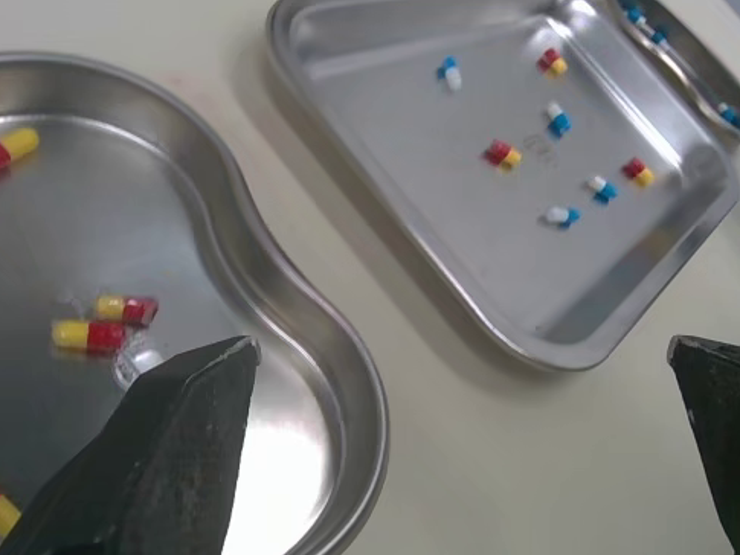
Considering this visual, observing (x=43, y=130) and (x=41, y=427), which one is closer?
(x=41, y=427)

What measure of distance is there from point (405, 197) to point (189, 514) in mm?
181

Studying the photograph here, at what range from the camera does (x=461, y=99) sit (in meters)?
0.34

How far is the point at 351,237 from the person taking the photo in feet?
0.81

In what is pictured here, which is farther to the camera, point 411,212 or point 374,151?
point 374,151

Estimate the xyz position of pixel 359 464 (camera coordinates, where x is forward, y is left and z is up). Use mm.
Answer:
(181, 3, -57)

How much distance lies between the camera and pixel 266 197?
242 millimetres

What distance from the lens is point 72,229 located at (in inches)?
7.89

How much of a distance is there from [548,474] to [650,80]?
1.049 ft

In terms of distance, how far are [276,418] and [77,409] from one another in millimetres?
57

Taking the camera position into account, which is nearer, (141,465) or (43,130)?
(141,465)

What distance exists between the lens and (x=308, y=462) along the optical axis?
187 mm

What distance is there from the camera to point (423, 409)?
0.22m

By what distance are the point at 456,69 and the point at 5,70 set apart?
0.22 m

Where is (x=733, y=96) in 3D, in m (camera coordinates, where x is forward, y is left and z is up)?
(0.490, -0.310, 0.155)

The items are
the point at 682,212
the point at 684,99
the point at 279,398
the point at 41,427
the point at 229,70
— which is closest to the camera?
the point at 41,427

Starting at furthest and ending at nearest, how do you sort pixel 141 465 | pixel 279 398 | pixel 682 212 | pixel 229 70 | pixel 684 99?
pixel 684 99, pixel 682 212, pixel 229 70, pixel 279 398, pixel 141 465

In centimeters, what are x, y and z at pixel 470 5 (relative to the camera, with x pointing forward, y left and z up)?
(37.5, -6.3, 17.0)

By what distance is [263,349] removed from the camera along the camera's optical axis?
0.20 metres

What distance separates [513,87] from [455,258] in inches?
7.32

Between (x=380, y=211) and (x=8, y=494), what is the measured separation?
162 millimetres

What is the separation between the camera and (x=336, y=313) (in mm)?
196

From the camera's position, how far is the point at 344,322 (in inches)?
7.70
